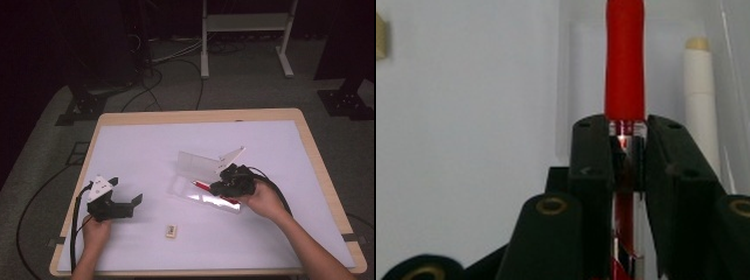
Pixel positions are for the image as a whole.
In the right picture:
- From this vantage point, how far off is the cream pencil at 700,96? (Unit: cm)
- 15 centimetres, roughly.
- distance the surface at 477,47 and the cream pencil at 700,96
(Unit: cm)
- About 11 centimetres.
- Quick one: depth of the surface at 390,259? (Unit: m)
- Around 0.16 metres.
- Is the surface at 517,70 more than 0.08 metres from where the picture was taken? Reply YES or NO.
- YES
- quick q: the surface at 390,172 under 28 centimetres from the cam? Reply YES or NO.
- YES
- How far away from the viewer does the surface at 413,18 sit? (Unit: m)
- Its depth is about 0.19 metres.
